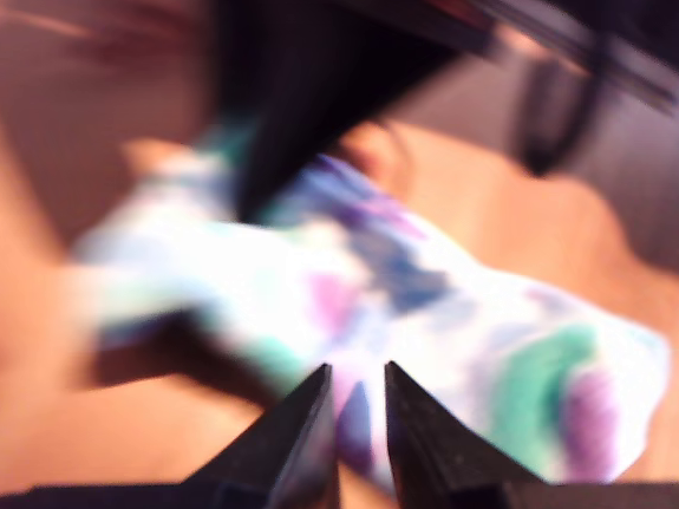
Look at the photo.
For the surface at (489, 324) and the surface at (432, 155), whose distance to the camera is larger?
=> The surface at (432, 155)
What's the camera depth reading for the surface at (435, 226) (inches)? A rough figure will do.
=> 8 inches
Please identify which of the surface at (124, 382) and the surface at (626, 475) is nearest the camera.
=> The surface at (124, 382)
